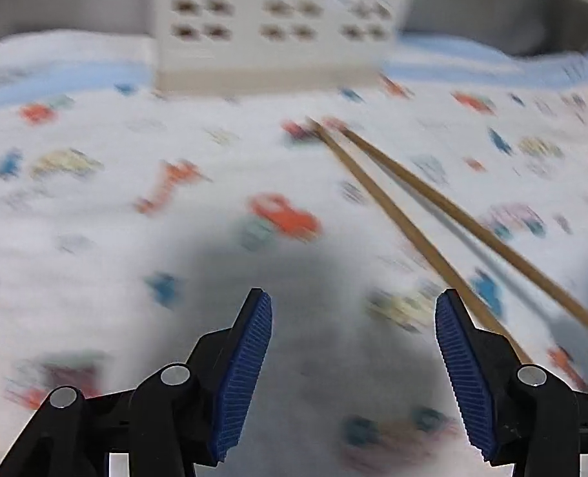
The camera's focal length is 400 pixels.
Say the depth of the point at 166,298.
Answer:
7.2 in
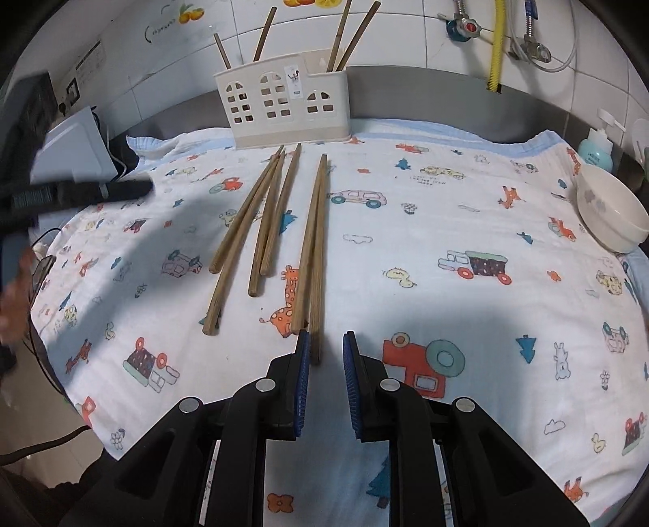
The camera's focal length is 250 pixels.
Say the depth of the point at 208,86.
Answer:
14.4 in
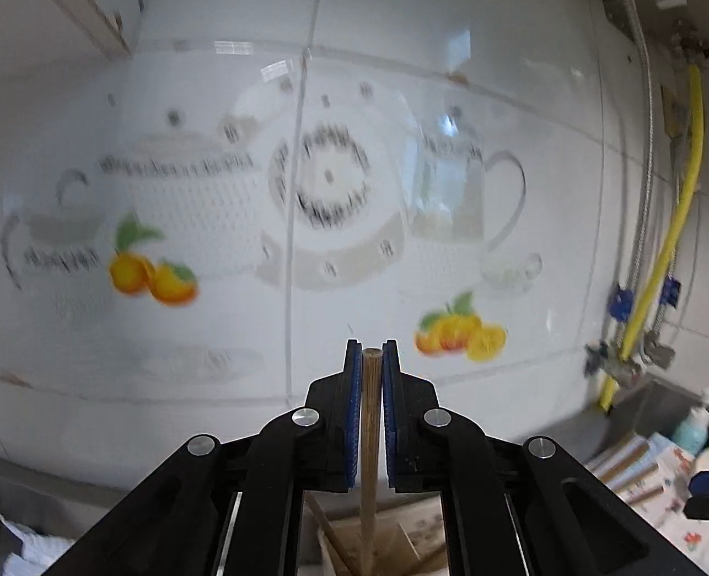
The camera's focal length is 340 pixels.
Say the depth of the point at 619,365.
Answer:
12.5 in
